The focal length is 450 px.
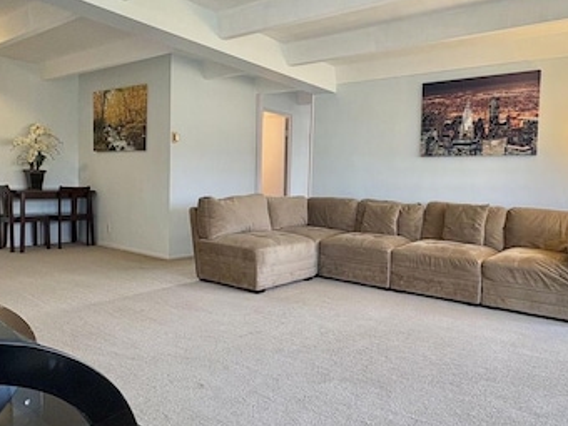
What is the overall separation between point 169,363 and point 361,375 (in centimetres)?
106

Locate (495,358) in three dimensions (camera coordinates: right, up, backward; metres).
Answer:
(1.27, -0.87, -2.52)

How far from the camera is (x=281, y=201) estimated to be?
5327 millimetres

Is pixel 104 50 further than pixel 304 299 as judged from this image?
Yes

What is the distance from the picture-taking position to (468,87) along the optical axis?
14.9ft

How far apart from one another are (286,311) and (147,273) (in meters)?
2.02

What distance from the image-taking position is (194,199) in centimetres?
595

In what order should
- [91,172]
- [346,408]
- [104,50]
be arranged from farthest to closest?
[91,172]
[104,50]
[346,408]

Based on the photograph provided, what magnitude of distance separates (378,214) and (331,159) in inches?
49.9

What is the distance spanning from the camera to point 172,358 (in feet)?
8.72

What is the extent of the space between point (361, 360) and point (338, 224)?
110 inches

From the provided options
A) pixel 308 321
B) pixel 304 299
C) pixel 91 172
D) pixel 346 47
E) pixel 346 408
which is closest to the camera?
pixel 346 408

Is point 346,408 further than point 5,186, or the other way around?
point 5,186

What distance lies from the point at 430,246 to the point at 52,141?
18.4 feet

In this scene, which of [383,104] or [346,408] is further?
[383,104]

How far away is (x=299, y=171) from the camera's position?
22.1ft

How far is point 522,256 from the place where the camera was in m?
3.46

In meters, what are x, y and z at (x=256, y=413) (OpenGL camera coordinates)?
(-0.10, -0.89, -2.02)

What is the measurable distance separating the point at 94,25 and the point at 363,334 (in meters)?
4.11

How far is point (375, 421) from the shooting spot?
1.89 m

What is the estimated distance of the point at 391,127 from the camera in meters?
5.21

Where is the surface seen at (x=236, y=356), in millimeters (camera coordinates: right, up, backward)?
(-253, -835, -2665)

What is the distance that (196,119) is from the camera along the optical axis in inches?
231
